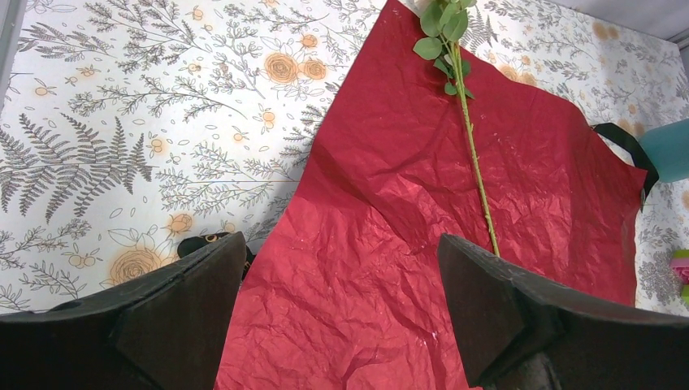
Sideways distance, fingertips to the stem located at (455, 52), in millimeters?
153 millimeters right, roughly.
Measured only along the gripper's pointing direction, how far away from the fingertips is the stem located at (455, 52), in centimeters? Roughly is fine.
About 38 centimeters.
